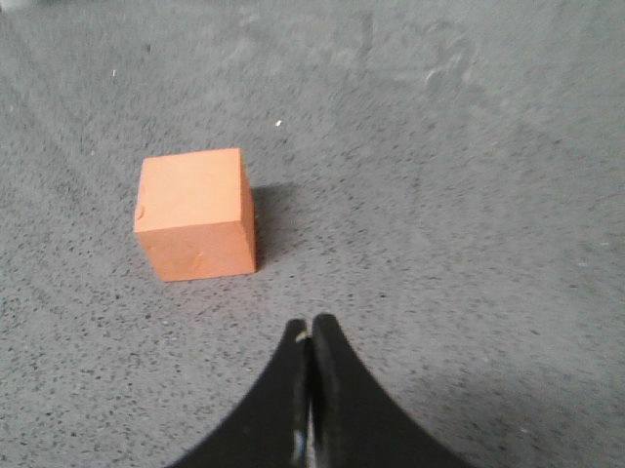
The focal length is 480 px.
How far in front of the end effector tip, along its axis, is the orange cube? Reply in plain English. Close to 16.5 cm.
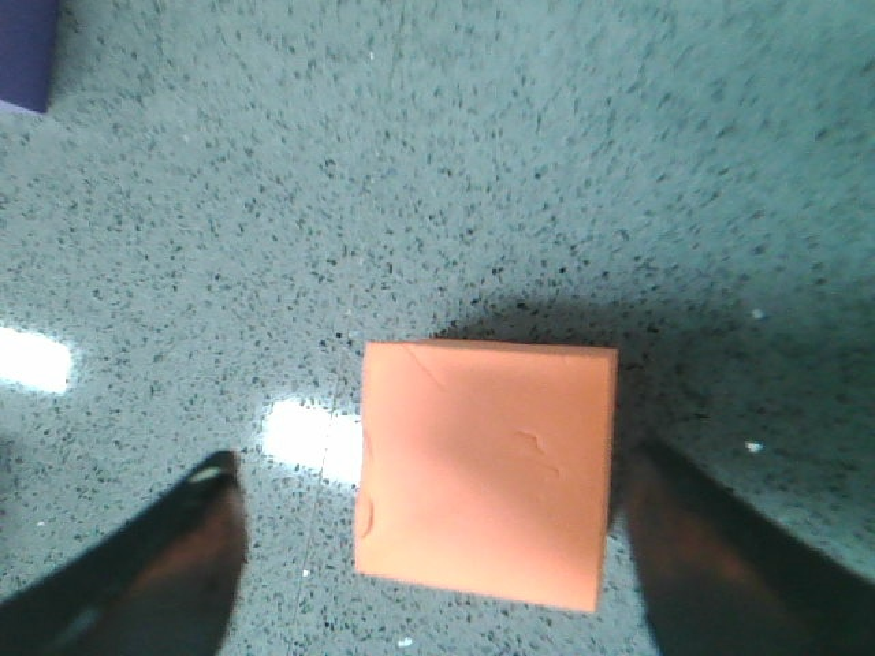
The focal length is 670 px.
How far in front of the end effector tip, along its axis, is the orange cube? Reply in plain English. Close to 4.1 cm.
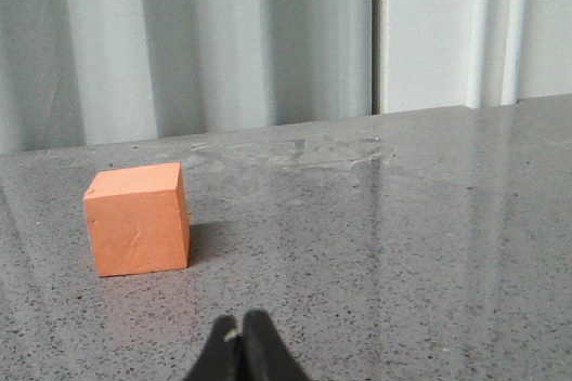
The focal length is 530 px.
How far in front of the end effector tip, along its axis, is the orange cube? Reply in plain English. Close to 23.0 cm.
